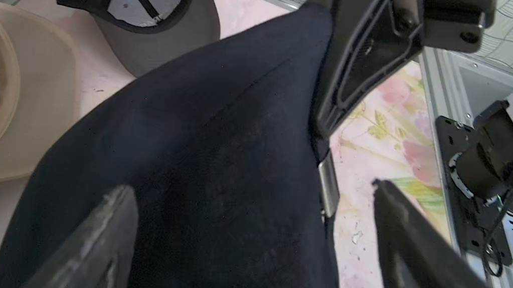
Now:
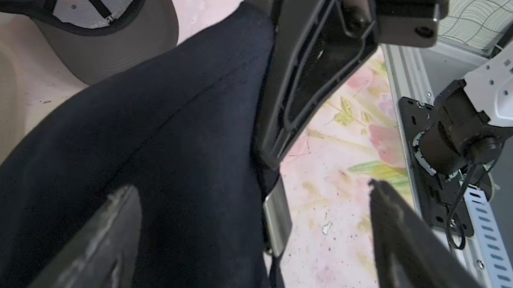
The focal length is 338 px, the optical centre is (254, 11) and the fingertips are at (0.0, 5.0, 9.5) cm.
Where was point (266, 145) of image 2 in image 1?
[322, 117]
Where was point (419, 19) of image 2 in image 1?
[465, 24]
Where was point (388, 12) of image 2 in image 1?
[435, 17]
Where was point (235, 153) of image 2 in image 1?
[294, 123]
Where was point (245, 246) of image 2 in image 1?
[300, 209]
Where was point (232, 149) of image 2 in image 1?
[292, 119]
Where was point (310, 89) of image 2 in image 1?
[359, 78]
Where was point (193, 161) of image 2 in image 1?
[258, 126]
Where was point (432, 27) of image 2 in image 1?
[477, 34]
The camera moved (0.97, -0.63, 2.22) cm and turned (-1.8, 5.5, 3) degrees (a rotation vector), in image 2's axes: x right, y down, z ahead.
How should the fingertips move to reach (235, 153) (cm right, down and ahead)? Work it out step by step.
Same point in image 1: (294, 123)
Lens distortion: small
With the camera's turn undone = (294, 123) rotated by (1.8, -5.5, -3) degrees = (267, 109)
Parallax in y = 109 - 153 = -44 px
Pixels from centre = 109 - 11 = 98 px
Depth = (focal length * move down - pixels from centre * move ahead) / parallax = (338 * (-0.63) - 98 * 2.22) / (-44) = (-212.94 - 217.56) / (-44) = -430.5 / (-44) = 9.8 cm
Right of the camera ~ -0.5 cm
Down from the camera ~ 3.8 cm
From the fingertips = (right, down, depth) - fingertips = (-0.5, 3.8, 9.8) - (0.0, 5.0, 9.5) = (-0.5, -1.2, 0.3) cm
Between the fingers? maybe
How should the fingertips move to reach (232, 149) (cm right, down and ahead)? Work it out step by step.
Same point in image 1: (292, 119)
Lens distortion: small
With the camera's turn undone = (292, 119) rotated by (1.8, -5.5, -3) degrees = (264, 105)
Parallax in y = 105 - 149 = -44 px
Pixels from centre = 105 - 11 = 94 px
Depth = (focal length * move down - pixels from centre * move ahead) / parallax = (338 * (-0.63) - 94 * 2.22) / (-44) = (-212.94 - 208.68) / (-44) = -421.62 / (-44) = 9.6 cm
Right of the camera ~ -0.6 cm
Down from the camera ~ 3.7 cm
From the fingertips = (right, down, depth) - fingertips = (-0.6, 3.7, 9.6) - (0.0, 5.0, 9.5) = (-0.6, -1.3, 0.1) cm
Between the fingers? maybe
